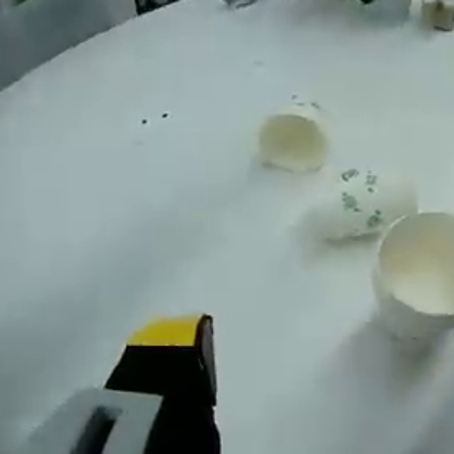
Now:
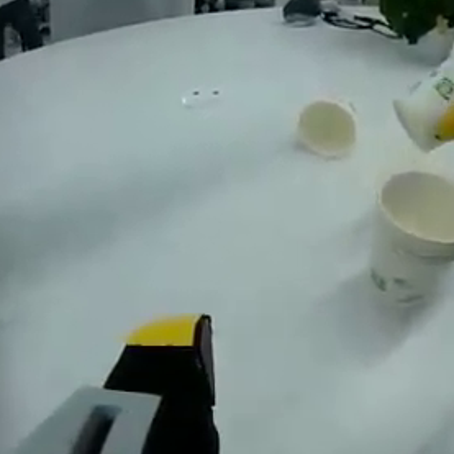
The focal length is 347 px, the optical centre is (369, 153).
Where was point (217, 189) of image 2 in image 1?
[192, 241]
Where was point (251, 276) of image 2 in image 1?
[255, 341]
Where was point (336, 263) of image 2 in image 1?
[339, 302]
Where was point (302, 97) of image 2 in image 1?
[260, 97]
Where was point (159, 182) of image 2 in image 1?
[131, 248]
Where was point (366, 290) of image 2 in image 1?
[377, 328]
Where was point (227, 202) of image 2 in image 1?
[206, 256]
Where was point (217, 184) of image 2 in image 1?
[190, 235]
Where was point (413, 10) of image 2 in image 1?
out of view
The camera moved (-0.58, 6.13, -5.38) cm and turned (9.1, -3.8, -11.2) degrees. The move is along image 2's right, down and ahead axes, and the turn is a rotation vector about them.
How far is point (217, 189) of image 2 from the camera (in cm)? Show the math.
Same point in image 1: (192, 241)
Lens distortion: too large to triangulate
Estimated depth ≈ 35.0 cm
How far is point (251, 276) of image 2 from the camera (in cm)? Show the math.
Same point in image 1: (255, 341)
Lens distortion: too large to triangulate
Estimated depth ≈ 27.2 cm
